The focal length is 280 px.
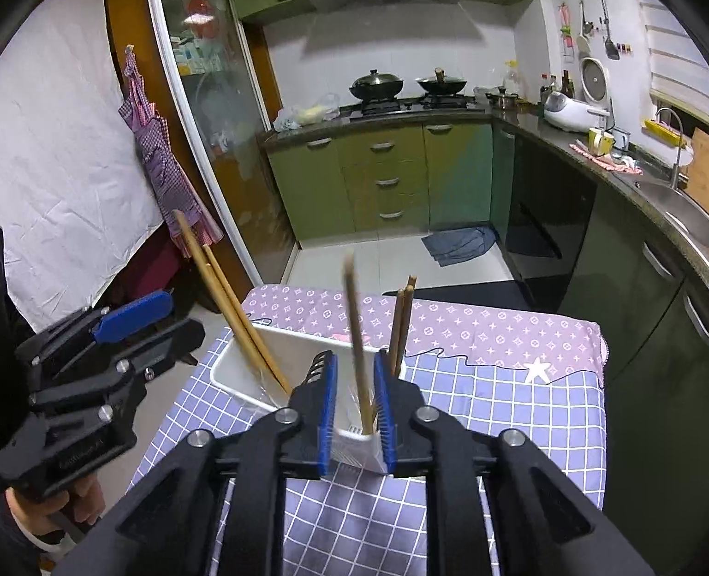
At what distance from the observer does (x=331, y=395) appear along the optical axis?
92mm

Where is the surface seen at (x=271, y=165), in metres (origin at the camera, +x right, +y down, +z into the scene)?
(-0.478, -0.711, 1.487)

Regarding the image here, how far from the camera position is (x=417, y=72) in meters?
1.46

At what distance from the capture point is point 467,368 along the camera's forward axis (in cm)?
32.5

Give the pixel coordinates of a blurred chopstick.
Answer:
[356,339]

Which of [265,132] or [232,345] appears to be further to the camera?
[265,132]

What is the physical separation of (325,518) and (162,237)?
54.70 inches

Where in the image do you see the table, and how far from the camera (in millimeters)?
[491,403], 284 millimeters

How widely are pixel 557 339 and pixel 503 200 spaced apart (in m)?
1.29

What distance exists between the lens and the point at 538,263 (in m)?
1.08

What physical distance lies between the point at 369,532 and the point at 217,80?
62.15 inches

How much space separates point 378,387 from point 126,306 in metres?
0.16

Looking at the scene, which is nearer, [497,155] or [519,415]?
[519,415]

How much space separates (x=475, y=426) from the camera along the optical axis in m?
0.27

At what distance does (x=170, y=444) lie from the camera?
30.1 cm

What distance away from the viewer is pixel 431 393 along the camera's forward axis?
31.3cm

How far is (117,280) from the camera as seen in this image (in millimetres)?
929

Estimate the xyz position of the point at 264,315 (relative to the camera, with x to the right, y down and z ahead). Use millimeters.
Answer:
(-154, 47, 468)

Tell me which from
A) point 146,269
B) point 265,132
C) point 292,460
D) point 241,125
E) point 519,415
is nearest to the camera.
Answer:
point 292,460
